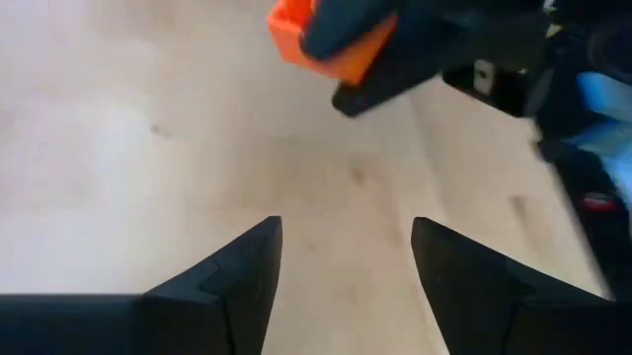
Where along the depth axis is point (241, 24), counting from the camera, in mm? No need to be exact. The distance between the camera and point (241, 24) comes out to 226 mm.
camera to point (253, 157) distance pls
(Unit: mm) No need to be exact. Point (253, 157) is at a depth of 196 mm.
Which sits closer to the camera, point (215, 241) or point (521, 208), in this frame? Of the two, point (215, 241) and point (521, 208), the one nearest the camera is point (215, 241).
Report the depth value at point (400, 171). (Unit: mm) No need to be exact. Point (400, 171) appears at a camera distance of 248 mm.
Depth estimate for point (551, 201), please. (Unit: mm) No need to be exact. From the viewpoint of this photo, point (551, 201) is 331 mm away.
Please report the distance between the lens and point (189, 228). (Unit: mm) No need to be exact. In camera coordinates, point (189, 228) has a depth of 166 mm.
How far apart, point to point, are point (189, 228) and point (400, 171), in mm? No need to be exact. In the real scene, point (189, 228) and point (400, 171) are separated by 158 mm, point to point.
